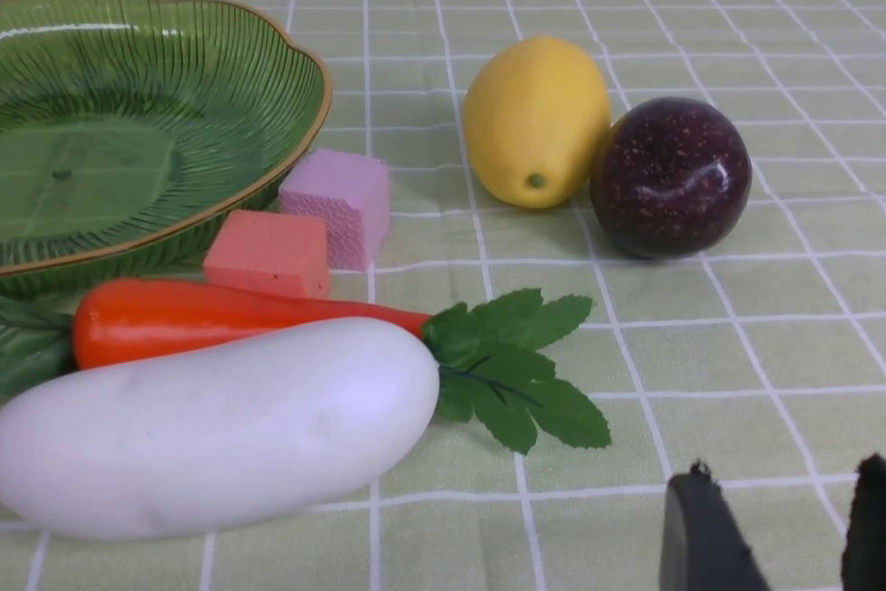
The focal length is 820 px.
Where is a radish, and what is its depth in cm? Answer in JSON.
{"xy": [196, 441], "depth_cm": 22.2}
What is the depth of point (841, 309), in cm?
33.3
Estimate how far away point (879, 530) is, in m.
0.11
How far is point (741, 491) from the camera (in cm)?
26.5
